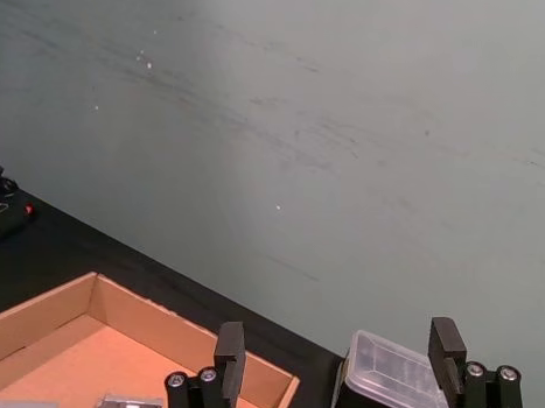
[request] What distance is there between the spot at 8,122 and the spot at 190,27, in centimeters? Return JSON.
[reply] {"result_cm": 45.6}
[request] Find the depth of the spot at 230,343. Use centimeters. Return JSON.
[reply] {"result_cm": 15.2}
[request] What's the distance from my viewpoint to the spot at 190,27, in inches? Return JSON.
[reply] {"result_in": 31.0}
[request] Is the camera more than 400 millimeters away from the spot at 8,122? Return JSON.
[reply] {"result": true}
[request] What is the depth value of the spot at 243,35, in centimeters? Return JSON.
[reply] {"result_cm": 75.6}
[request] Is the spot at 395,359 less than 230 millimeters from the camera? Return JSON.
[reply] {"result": false}
